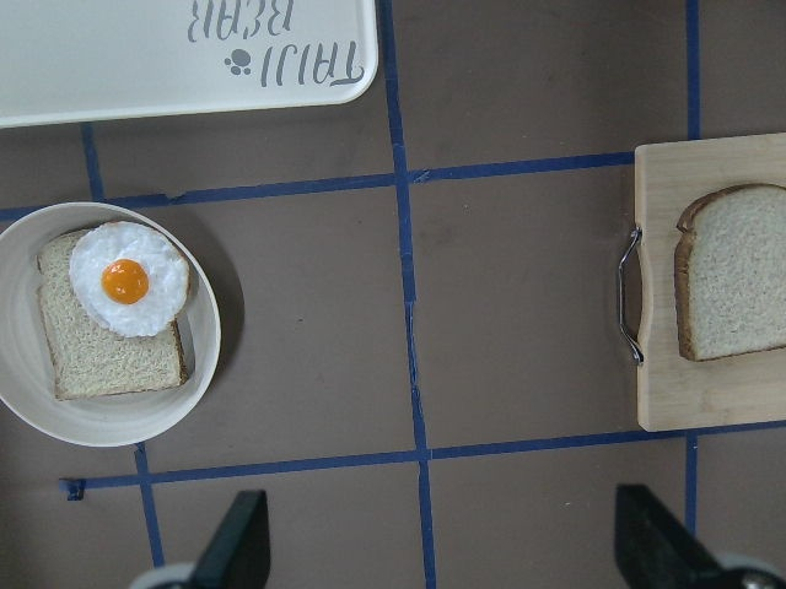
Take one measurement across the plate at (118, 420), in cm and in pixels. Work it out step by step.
Real span ≈ 19.7 cm
Opposite edges: (110, 205), (110, 446)
Apparent span = 446 − 205 = 241 px
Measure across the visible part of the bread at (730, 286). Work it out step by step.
Real span ≈ 13.3 cm
Opposite edges: (730, 188), (730, 355)
Apparent span = 355 − 188 = 167 px
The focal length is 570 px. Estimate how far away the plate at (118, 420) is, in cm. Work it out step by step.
Distance from the camera = focal length × real span ÷ apparent span = 570 × 19.7 ÷ 241 = 46.6 cm
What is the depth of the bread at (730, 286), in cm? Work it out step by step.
Distance from the camera = focal length × real span ÷ apparent span = 570 × 13.3 ÷ 167 = 45.4 cm
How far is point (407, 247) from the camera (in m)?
0.470
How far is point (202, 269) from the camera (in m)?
0.445
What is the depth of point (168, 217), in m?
0.464
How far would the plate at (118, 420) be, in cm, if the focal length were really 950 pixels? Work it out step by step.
Distance from the camera = focal length × real span ÷ apparent span = 950 × 19.7 ÷ 241 = 77.7 cm
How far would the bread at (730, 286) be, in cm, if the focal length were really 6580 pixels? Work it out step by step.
Distance from the camera = focal length × real span ÷ apparent span = 6580 × 13.3 ÷ 167 = 524.0 cm
